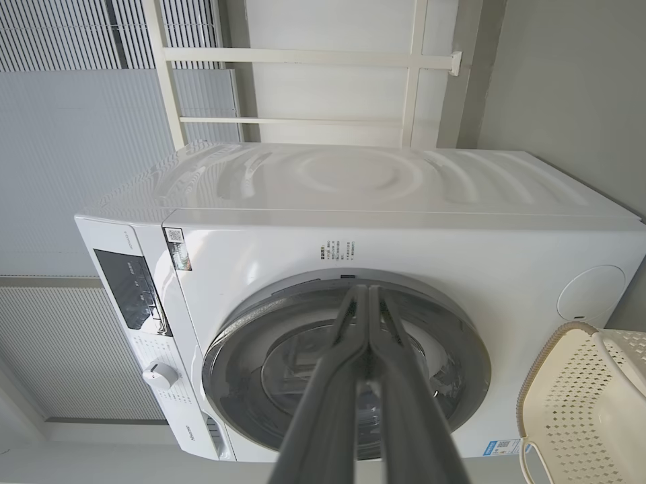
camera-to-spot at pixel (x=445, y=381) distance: 20.7 inches
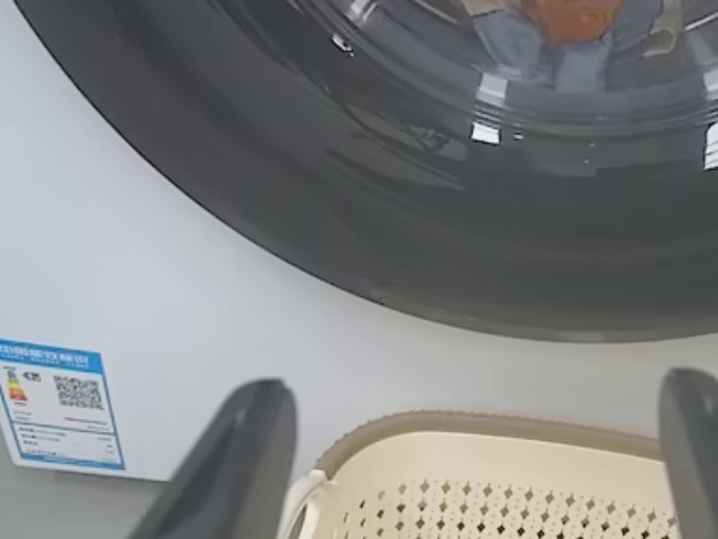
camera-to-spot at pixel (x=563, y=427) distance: 19.8 inches
